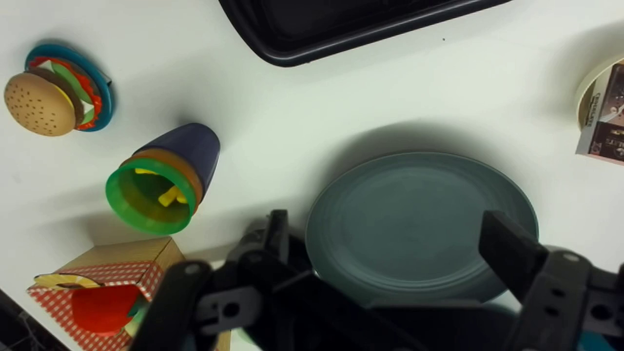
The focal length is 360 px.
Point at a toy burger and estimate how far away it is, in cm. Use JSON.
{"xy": [57, 95], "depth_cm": 34.1}
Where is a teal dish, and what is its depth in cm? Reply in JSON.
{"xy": [393, 228], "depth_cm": 43.5}
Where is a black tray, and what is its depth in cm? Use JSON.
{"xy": [295, 30], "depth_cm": 32.2}
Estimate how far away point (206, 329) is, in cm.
10.7
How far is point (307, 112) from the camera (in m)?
0.37
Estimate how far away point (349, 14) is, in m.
0.31
